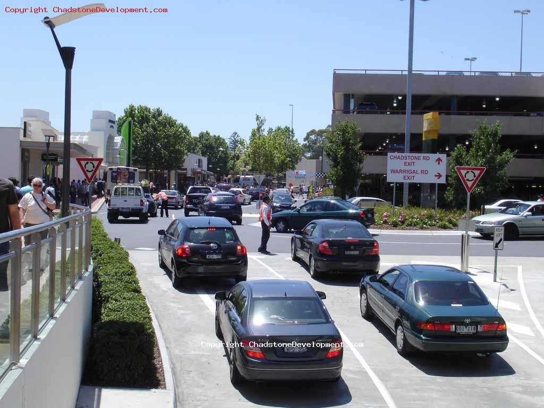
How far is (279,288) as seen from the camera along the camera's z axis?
7957 millimetres

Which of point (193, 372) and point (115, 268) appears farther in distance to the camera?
point (115, 268)

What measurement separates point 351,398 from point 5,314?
4.78 m

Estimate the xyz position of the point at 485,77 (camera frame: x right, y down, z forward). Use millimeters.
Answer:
(16046, -9508, 42312)

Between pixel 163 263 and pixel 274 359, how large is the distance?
361 inches

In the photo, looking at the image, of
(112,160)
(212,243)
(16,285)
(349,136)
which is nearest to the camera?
(16,285)

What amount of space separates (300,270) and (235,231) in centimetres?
345

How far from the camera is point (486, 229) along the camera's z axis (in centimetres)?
2494

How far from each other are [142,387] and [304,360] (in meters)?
2.04

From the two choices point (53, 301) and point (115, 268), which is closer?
point (53, 301)

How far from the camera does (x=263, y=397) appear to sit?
720 centimetres

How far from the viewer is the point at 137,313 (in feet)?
26.6

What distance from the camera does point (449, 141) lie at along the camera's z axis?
160 ft

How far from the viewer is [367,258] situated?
46.3 feet

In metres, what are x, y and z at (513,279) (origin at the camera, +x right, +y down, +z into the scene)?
(6.77, 2.10, 15.77)

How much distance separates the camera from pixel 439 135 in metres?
45.0

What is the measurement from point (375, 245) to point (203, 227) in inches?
173

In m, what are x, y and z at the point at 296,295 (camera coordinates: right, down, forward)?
(0.33, 1.25, 7.71)

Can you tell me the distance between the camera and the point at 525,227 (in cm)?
2498

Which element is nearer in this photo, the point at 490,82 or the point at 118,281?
the point at 118,281

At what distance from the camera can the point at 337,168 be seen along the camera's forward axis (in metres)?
34.8

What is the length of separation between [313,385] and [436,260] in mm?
11881

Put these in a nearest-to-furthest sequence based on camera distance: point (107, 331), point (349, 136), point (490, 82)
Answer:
point (107, 331) → point (349, 136) → point (490, 82)
